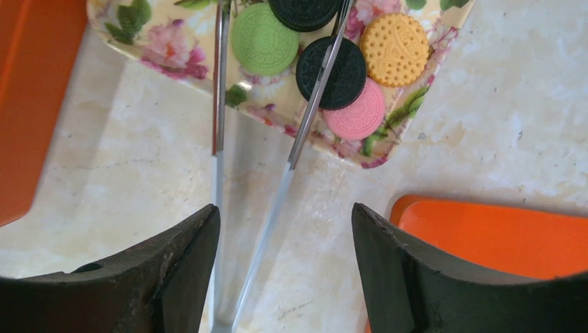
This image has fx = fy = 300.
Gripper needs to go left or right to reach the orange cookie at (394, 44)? Right.
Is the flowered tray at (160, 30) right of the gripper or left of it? Left, judging by the image.
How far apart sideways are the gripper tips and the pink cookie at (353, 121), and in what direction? 0.046 m right or so.
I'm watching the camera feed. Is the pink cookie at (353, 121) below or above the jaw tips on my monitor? In the image, the pink cookie at (353, 121) is above the jaw tips.
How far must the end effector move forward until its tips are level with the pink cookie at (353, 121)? That'd be 0.080 m.
